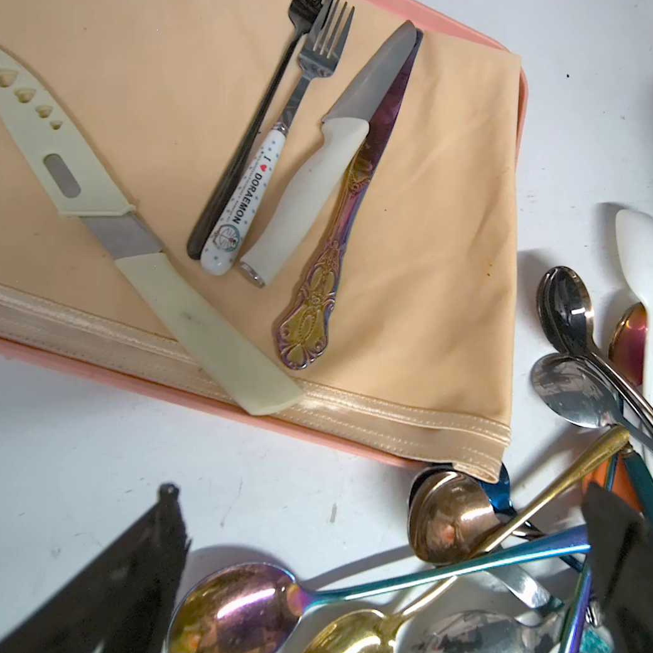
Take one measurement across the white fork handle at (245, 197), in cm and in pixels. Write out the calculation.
Real size ≈ 8.3 cm
Endpoints: (210, 273), (277, 128)
Size in the image = √((277 − 210)² + (273 − 128)²) = 160 px
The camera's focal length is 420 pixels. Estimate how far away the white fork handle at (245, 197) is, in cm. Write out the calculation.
Depth = focal length × real size ÷ size in the image = 420 × 8.3 ÷ 160 = 21.8 cm
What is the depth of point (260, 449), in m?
0.208
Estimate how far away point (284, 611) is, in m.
0.187
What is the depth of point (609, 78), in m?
0.340
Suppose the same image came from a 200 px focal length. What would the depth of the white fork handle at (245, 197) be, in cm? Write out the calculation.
Depth = focal length × real size ÷ size in the image = 200 × 8.3 ÷ 160 = 10.4 cm
